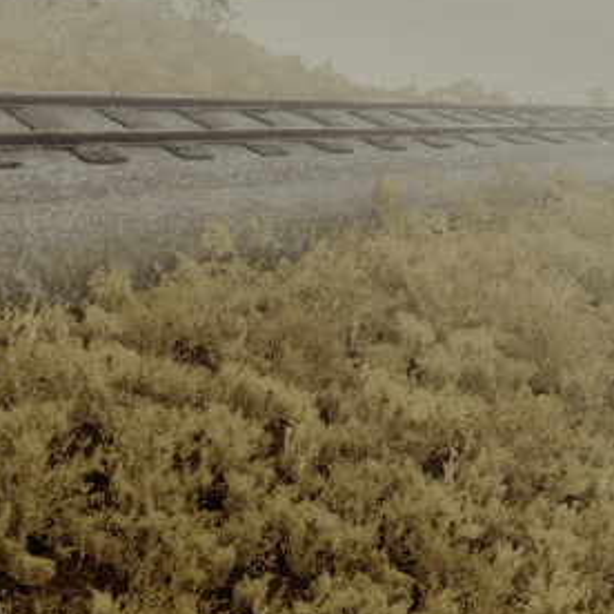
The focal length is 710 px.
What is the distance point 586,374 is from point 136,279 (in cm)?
420

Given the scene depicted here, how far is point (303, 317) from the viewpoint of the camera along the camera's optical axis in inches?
234

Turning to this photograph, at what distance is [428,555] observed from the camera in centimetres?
464

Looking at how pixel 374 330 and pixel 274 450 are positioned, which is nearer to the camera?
pixel 274 450

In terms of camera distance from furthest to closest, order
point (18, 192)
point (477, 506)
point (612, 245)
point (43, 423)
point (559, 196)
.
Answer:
point (559, 196), point (612, 245), point (18, 192), point (477, 506), point (43, 423)

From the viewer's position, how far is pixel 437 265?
8.31 meters

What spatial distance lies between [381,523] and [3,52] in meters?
12.7

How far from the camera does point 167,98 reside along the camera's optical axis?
10.7m

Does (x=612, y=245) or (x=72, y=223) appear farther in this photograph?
(x=612, y=245)

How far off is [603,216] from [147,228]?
742 cm

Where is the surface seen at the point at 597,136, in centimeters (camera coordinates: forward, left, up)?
(1843, -636, 380)

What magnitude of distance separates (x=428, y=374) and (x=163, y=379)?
97.9 inches

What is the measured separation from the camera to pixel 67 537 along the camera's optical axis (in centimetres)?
398

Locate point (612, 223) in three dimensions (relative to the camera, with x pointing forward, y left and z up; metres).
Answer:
(12.39, -4.53, 1.22)

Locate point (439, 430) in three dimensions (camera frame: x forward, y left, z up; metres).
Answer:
(5.73, -0.96, -0.97)

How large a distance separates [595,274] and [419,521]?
679 centimetres

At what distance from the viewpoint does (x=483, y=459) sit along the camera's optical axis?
18.3 ft

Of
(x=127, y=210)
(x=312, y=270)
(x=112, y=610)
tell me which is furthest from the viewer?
(x=312, y=270)

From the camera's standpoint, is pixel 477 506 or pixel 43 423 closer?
pixel 43 423

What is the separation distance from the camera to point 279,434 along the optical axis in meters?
5.59

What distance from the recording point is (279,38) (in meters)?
29.8

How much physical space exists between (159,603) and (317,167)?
773 centimetres
